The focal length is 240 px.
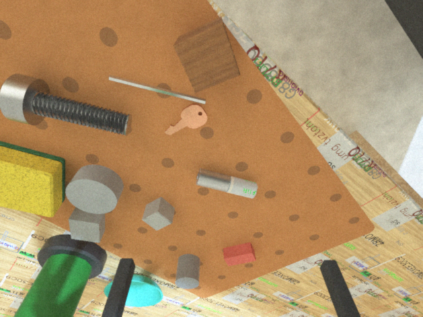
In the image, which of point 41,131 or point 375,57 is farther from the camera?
point 375,57

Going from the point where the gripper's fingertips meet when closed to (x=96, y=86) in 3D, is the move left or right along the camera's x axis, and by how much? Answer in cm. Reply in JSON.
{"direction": "left", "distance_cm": 10.8}

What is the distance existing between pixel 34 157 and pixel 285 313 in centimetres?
52.9

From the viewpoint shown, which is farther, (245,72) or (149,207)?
(149,207)

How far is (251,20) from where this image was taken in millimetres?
725

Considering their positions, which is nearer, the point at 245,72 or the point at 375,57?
the point at 245,72

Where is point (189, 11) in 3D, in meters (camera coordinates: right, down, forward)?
(-0.016, -0.106, 0.172)

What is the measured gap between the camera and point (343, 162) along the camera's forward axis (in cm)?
25.5

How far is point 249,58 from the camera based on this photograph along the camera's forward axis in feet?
0.626

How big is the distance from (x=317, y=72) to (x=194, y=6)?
2.539 ft

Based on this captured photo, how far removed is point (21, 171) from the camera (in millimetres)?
225

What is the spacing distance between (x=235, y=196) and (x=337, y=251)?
0.200 meters

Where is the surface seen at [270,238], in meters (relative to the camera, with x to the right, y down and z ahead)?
(0.082, 0.113, 0.335)

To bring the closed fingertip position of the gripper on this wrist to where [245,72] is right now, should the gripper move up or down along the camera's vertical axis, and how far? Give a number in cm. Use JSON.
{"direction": "up", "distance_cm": 12.9}

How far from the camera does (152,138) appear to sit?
0.236 m

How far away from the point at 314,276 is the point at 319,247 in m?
0.091

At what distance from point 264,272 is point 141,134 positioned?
305mm

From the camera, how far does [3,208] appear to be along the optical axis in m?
0.300

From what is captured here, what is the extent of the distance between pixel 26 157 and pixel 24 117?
2.80 inches

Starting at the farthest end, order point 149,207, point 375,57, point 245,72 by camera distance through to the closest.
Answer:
point 375,57
point 149,207
point 245,72

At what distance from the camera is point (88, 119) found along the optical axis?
193 mm

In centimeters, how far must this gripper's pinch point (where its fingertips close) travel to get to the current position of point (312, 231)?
23.7

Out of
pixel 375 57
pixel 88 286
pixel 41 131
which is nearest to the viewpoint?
pixel 41 131

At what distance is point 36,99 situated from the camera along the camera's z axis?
186 millimetres

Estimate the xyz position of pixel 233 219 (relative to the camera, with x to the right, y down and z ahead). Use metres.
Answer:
(0.029, 0.079, 0.309)

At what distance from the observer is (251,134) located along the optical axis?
0.233 m

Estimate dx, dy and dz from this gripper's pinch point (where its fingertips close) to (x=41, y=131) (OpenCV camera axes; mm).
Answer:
(-174, -84, 100)
